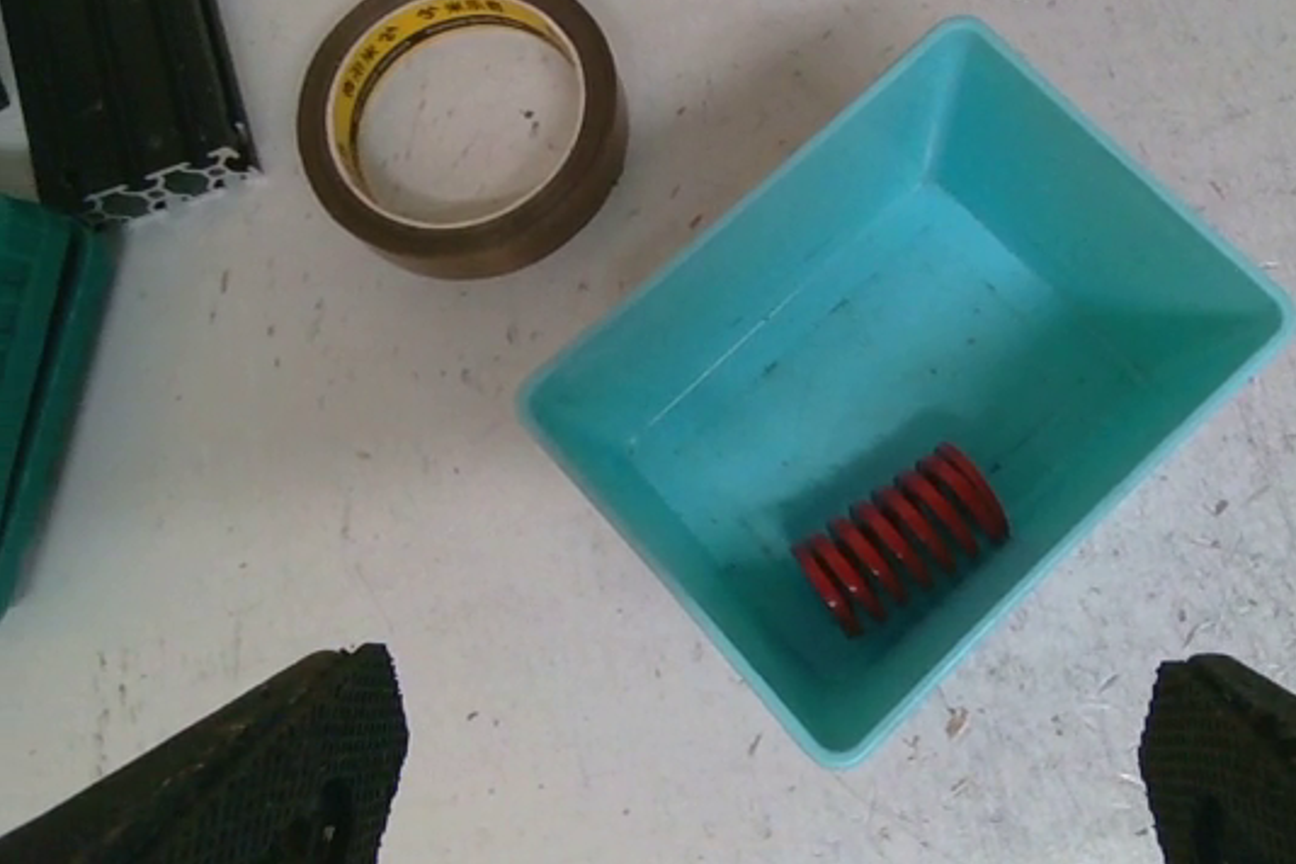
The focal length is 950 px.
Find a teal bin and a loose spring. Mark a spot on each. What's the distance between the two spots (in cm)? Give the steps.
Teal bin: at (717, 328), depth: about 26.3 cm
Loose spring: at (899, 540), depth: about 23.9 cm
Gap in the image plane: about 7.2 cm
Depth gap = 26.3 - 23.9 = 2.4 cm
Straight-line distance = sqrt(gap in the image plane^2 + depth gap^2) = sqrt(7.2^2 + 2.4^2) = 7.6 cm
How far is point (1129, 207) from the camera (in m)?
0.226
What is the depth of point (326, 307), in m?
0.293
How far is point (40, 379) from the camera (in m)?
0.270
